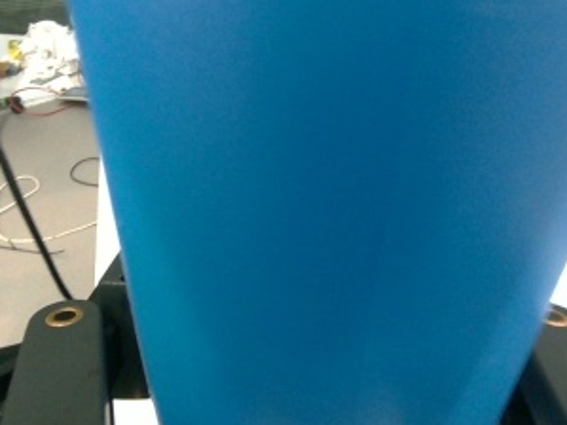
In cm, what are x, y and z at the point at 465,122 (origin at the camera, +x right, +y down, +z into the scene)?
(1.6, -0.8, 3.9)

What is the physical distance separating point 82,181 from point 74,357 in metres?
1.84

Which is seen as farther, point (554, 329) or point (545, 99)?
point (554, 329)

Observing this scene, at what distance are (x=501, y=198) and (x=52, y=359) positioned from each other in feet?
0.22

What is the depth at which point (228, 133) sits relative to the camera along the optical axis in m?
0.04

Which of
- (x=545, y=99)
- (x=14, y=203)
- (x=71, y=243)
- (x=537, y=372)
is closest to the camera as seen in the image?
(x=545, y=99)

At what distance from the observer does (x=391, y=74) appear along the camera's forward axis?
0.04 m

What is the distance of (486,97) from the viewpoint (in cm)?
3.8

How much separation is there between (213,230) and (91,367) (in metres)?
0.04

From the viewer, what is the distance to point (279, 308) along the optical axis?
0.05m

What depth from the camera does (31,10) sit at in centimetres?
246.7

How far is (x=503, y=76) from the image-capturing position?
0.04 metres

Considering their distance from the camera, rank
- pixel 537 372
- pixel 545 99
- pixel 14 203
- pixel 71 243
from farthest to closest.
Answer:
pixel 14 203 > pixel 71 243 > pixel 537 372 > pixel 545 99

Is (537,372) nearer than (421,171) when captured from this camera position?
No

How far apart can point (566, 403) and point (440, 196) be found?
40 millimetres

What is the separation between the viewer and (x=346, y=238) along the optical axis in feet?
0.14

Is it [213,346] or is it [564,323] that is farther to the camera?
[564,323]

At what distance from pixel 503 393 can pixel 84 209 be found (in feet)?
5.52

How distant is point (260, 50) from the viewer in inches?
1.38

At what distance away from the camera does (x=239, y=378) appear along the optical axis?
0.180 feet

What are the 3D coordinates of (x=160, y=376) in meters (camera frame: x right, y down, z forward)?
(-0.019, 0.025, 0.061)

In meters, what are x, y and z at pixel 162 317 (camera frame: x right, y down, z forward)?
(-0.016, 0.014, 0.053)
